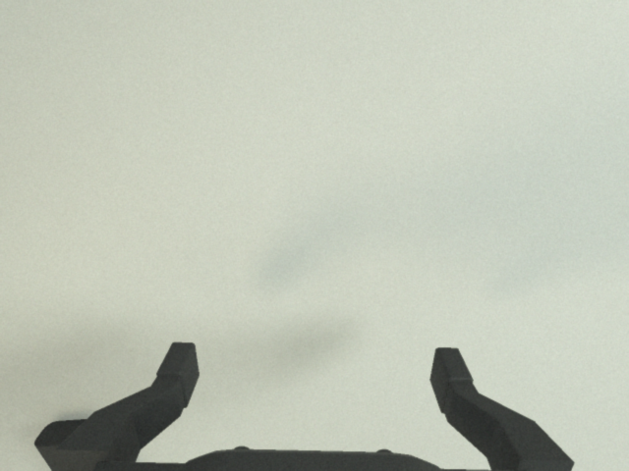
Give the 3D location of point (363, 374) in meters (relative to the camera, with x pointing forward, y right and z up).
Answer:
(0.189, 0.024, -0.069)

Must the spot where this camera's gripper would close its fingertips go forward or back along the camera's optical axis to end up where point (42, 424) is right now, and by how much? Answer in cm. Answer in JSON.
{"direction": "forward", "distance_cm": 6.8}

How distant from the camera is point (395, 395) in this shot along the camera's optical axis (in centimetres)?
19.5

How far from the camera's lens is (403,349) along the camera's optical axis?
0.181 meters

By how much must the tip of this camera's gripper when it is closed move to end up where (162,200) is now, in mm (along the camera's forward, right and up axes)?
(7, -60, 62)

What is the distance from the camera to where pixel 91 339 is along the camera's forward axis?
0.183 m

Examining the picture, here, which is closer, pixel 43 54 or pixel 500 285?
pixel 43 54

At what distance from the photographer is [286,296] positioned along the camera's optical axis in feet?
0.557

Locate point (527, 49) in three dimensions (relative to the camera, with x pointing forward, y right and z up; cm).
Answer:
(12.4, 6.9, 6.1)

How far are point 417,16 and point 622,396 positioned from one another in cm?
20.7

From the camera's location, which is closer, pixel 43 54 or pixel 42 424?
pixel 43 54

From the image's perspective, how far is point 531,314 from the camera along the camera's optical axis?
0.560 ft

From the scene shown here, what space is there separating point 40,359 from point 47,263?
0.060 m

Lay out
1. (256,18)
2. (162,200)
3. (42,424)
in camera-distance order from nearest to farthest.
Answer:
(256,18), (162,200), (42,424)

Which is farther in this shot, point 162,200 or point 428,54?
point 162,200

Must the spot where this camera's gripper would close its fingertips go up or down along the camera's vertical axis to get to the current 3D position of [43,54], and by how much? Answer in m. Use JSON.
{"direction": "up", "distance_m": 0.109}

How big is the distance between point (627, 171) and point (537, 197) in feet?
0.106

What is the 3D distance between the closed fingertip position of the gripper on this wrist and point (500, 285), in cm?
8.7

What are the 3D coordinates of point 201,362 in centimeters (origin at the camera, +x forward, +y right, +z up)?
(18.8, -5.6, -6.3)

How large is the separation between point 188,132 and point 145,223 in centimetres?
4.3

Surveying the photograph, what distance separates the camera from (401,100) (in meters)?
0.132

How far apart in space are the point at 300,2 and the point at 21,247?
0.491ft

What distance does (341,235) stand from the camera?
156 mm

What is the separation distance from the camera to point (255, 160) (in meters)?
0.143

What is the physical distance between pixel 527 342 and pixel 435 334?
4.3cm

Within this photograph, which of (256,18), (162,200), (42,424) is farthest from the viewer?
(42,424)

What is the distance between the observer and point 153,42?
126mm
